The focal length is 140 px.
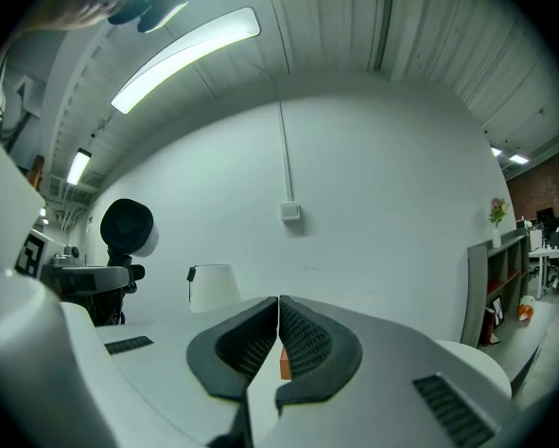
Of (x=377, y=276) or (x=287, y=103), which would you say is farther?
(x=287, y=103)

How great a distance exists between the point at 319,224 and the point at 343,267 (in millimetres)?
224

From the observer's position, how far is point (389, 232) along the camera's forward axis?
57.0 centimetres

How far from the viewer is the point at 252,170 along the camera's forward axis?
2.517 feet

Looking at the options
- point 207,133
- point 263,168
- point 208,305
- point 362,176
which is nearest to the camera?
point 208,305

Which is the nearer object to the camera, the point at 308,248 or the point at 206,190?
the point at 308,248

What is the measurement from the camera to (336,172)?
2.209ft

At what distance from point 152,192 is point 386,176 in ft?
5.295

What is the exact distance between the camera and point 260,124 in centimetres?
83.1

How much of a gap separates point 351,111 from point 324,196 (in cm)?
65.0

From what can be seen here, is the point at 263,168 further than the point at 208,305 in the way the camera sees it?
Yes

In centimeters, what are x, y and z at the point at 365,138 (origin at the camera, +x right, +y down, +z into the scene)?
(49.0, -48.8, 67.8)

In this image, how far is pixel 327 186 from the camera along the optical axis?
66.9 cm

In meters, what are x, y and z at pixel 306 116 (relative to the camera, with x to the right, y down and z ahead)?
(0.174, -0.686, 0.780)

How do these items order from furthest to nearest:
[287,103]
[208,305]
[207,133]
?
1. [207,133]
2. [287,103]
3. [208,305]

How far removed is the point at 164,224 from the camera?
2.746ft

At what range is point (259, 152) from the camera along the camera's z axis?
0.783 m

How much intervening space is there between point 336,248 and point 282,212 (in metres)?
0.290

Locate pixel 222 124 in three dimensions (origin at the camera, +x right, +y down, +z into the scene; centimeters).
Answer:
(-42.2, -74.3, 90.7)

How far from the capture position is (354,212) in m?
0.620

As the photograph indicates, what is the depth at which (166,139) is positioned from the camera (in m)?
1.049

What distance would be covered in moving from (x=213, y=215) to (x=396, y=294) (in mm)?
1012

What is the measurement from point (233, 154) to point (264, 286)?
2.548 feet
